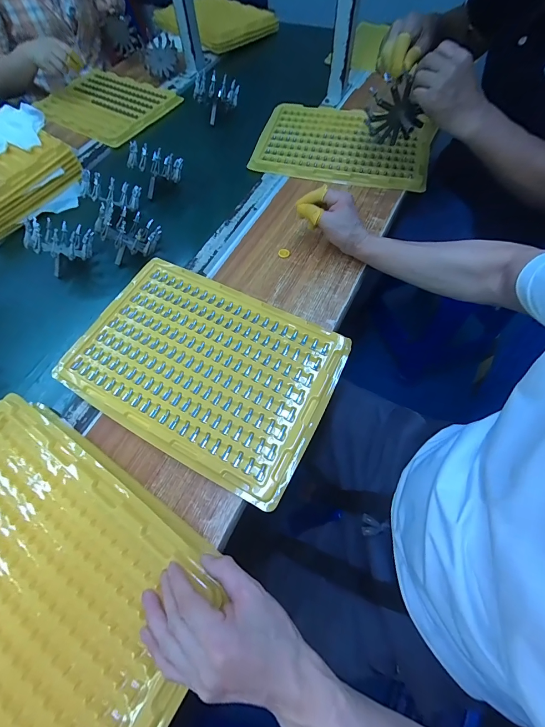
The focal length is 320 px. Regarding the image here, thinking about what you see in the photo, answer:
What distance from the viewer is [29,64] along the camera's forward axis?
81.1cm

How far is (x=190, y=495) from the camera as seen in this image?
0.419 metres

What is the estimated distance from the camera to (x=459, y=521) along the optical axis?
34.5 cm

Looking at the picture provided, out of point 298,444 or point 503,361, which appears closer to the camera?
point 298,444

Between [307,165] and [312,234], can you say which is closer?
[312,234]

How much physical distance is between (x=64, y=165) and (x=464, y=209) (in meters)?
0.837

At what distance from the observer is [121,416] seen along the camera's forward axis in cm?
43.2

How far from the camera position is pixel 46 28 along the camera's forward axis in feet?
2.942

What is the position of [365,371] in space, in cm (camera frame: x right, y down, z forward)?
(38.4, 2.7, 137.7)

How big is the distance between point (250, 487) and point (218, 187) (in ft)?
2.964

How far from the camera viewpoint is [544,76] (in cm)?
48.4

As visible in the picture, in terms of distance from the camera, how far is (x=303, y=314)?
53.3cm

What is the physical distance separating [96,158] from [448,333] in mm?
1287

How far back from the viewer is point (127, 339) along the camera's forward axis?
485 mm

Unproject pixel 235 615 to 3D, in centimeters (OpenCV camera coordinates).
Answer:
(-3.2, 20.3, 27.2)

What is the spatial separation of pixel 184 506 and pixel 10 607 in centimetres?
19.5

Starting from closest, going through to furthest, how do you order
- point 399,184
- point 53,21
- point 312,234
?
point 312,234
point 399,184
point 53,21

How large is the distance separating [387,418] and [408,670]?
345 millimetres

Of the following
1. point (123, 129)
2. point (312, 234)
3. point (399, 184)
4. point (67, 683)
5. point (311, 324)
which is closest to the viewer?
point (67, 683)

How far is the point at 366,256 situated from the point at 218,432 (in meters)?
0.365

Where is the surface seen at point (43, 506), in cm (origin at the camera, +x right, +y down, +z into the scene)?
(-26.5, 16.2, 36.3)

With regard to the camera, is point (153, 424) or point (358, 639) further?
point (358, 639)

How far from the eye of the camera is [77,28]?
3.109 ft
